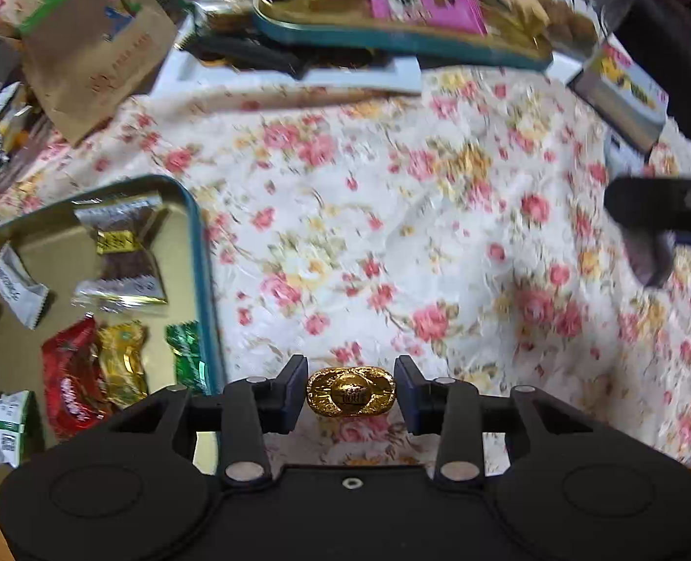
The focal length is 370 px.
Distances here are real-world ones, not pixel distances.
- What's the straight distance from the spot at pixel (352, 141) over to the spot at pixel (532, 322)?
- roughly 17.7 centimeters
- 10 centimeters — is the spot at pixel (213, 56) closer than that to the camera? Reply YES or NO.
- NO
- Give a pixel on a teal-rimmed gold tray, and its distance along the optical axis in cm.
- (201, 263), 19.6 centimeters
- For this image, determine the depth of the floral cloth at (400, 234).
- roughly 23.5 centimeters
